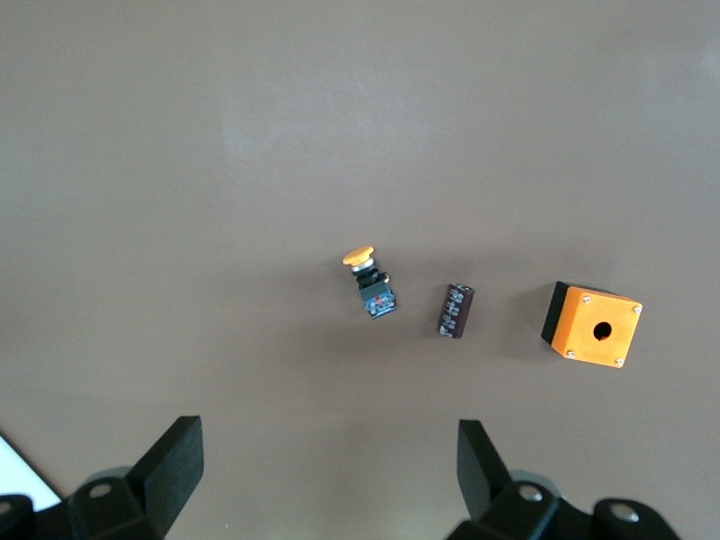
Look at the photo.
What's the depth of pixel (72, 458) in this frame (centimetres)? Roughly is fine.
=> 58
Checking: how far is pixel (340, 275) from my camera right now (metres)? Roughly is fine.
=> 0.53
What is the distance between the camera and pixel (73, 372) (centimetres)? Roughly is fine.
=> 56
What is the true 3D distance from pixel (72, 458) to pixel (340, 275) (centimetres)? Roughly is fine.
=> 44
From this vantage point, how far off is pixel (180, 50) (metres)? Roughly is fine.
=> 0.48
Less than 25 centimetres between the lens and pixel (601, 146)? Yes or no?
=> no
